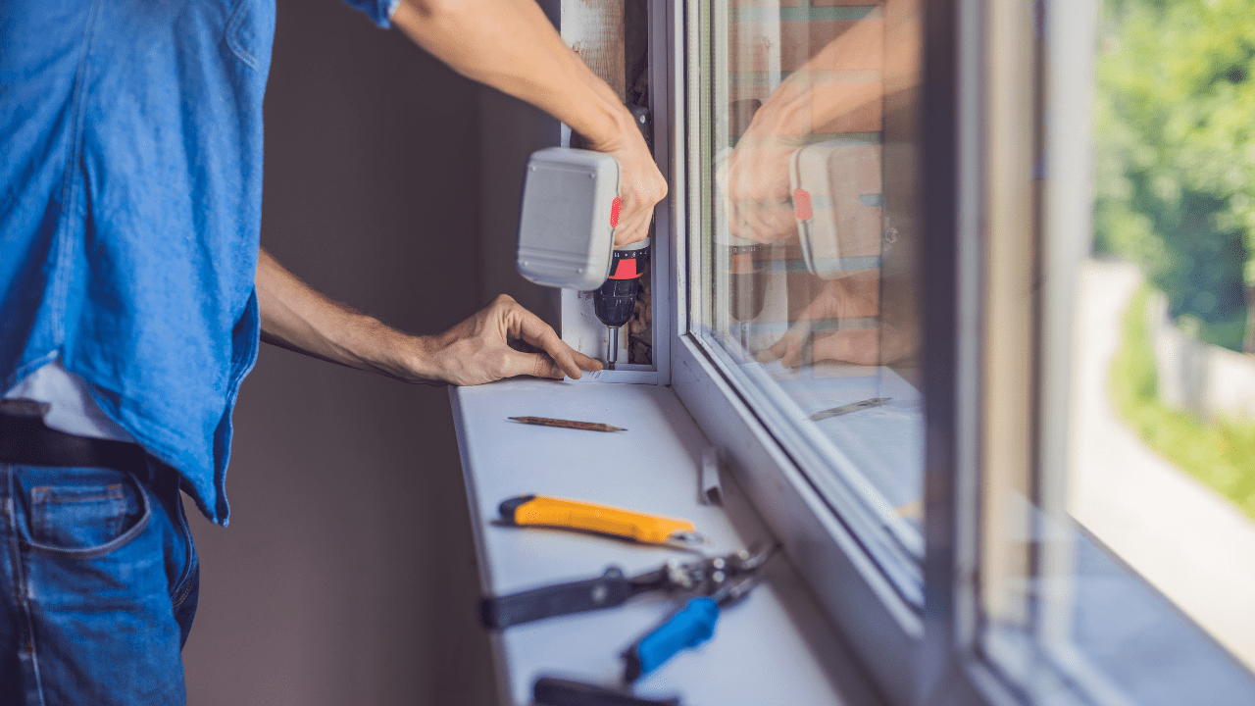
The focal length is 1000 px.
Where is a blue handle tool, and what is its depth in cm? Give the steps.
Location: (673, 637)
Endpoints: (624, 674), (718, 603)
Apparent span = √((718 - 624)² + (674 - 603)²) = 118 px
Physical span ≈ 7.6 cm
Distance from the camera = focal length · physical span / apparent span = 1000 · 7.6 / 118 = 64.4 cm
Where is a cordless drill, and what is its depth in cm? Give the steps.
Location: (581, 231)
Endpoints: (561, 148), (614, 367)
Apparent span = √((614 - 561)² + (367 - 148)²) = 225 px
Physical span ≈ 21.8 cm
Distance from the camera = focal length · physical span / apparent span = 1000 · 21.8 / 225 = 96.9 cm
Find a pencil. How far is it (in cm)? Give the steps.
Location: (566, 424)
Endpoints: (510, 417), (627, 429)
Apparent span = √((627 - 510)² + (429 - 417)²) = 118 px
Physical span ≈ 12.6 cm
Distance from the camera = focal length · physical span / apparent span = 1000 · 12.6 / 118 = 106.8 cm
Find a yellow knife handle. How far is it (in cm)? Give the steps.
Location: (592, 518)
Endpoints: (502, 505), (690, 530)
Apparent span = √((690 - 502)² + (530 - 505)²) = 190 px
Physical span ≈ 15.3 cm
Distance from the camera = focal length · physical span / apparent span = 1000 · 15.3 / 190 = 80.5 cm
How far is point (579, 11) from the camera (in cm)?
119.6
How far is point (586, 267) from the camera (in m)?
0.962
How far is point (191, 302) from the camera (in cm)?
99.0
